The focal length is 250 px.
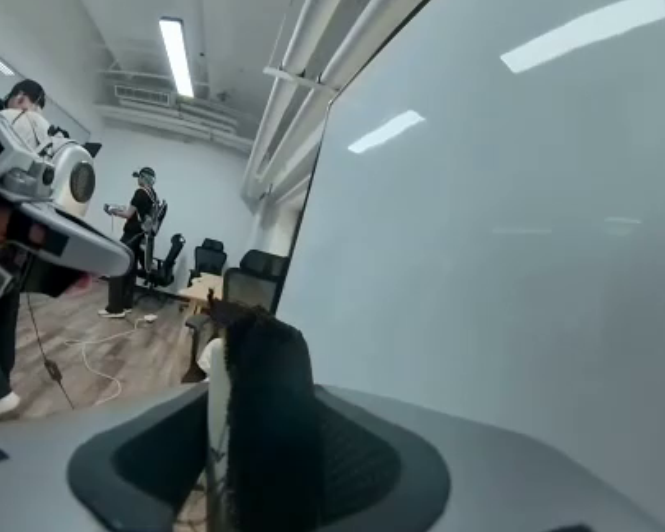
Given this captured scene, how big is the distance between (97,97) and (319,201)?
4317 millimetres

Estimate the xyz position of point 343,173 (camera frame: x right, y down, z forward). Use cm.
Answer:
(3.3, -22.1, 58.7)

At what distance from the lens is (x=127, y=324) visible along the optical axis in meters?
2.02

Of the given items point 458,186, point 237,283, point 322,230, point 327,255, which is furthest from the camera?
point 237,283

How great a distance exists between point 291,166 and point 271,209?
125.9 centimetres

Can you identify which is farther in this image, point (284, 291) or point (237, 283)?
point (237, 283)

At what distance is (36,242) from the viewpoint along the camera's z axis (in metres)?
0.10

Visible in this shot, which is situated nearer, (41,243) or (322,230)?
(41,243)

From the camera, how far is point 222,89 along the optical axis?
2.70m

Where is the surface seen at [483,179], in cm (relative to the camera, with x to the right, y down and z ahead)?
(16.7, -9.1, 25.8)

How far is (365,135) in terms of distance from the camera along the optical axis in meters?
0.53

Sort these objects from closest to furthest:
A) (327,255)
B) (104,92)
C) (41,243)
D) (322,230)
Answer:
(41,243)
(327,255)
(322,230)
(104,92)

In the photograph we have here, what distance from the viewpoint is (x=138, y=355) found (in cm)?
161.3

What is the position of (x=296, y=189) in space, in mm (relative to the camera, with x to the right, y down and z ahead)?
(-362, -816, 2563)

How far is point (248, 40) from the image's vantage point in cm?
190.4

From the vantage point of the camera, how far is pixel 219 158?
3514 millimetres

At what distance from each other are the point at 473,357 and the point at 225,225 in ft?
12.78

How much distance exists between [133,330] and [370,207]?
269.2 centimetres

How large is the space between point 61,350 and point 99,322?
74.0 cm

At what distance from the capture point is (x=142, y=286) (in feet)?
10.08

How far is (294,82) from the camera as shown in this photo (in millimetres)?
1066

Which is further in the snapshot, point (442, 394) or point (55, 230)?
point (442, 394)

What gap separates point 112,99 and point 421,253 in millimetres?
4760
